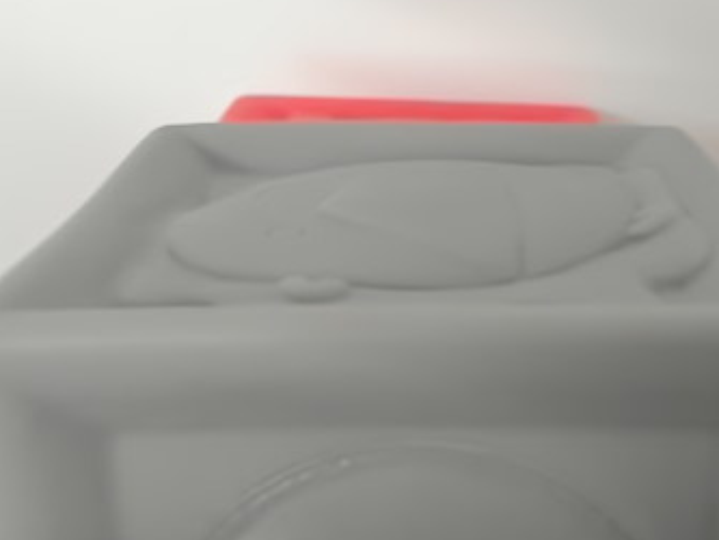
Which lies at the greater depth: the point at column 605, row 31 or the point at column 646, row 420?

Probably the point at column 605, row 31.

How far from the camera would you say the point at column 538, row 119 is?

I'd estimate 15.5 cm.

i need the depth for the point at column 389, row 430

Roughly 7.4 cm from the viewpoint.

The point at column 389, row 430 is how far from the point at column 605, row 31?

Estimated: 9.9 cm.

Compute the norm of the vector from the point at column 538, row 119 to the point at column 281, row 379.

Around 9.2 cm, point to point.

Distance of the point at column 681, row 389 relative to the point at column 646, row 420?

It comes to 0.3 cm.

